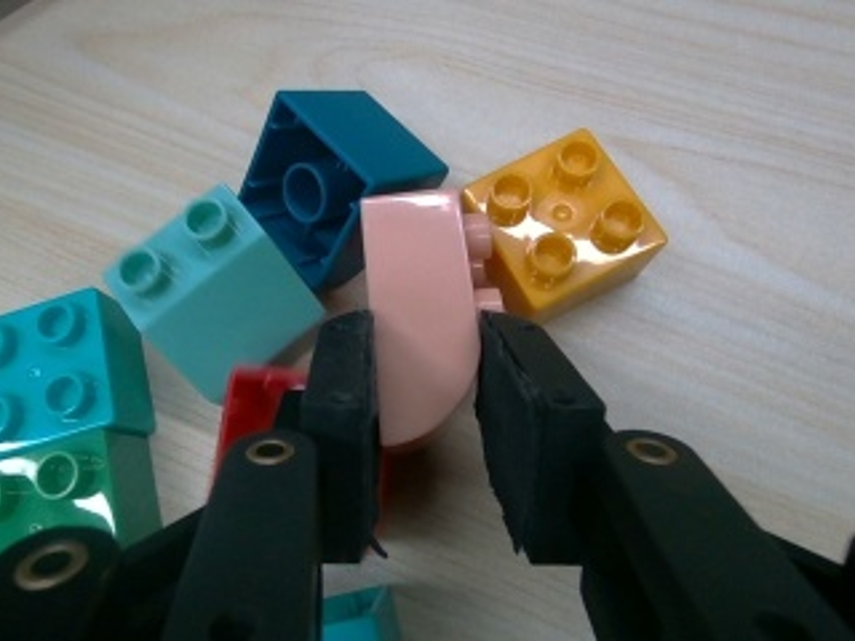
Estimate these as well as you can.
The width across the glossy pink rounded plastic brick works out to 2.1 cm.
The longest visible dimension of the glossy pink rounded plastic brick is 3.7 cm.
